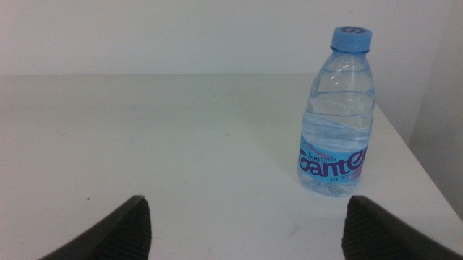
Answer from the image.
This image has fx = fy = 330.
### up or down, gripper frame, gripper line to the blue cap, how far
up: 0.046 m

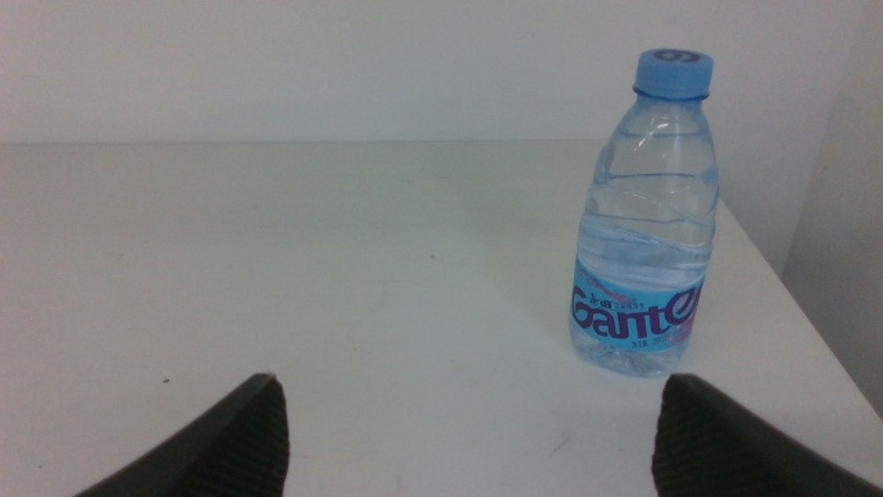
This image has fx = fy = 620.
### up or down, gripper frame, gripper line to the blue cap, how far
up: 0.047 m

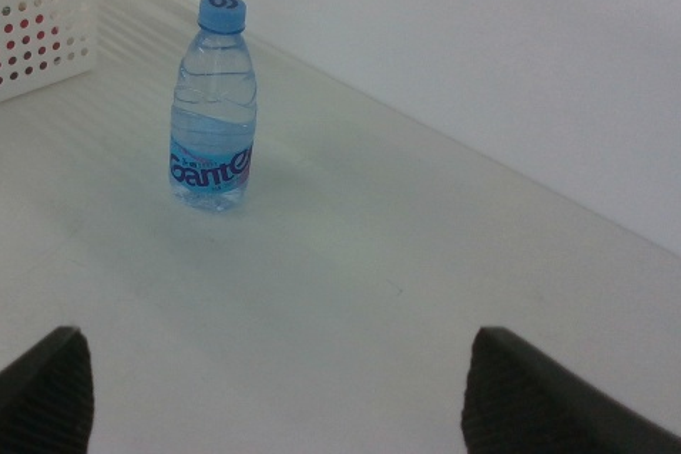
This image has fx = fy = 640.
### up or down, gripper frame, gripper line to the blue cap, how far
up: 0.041 m

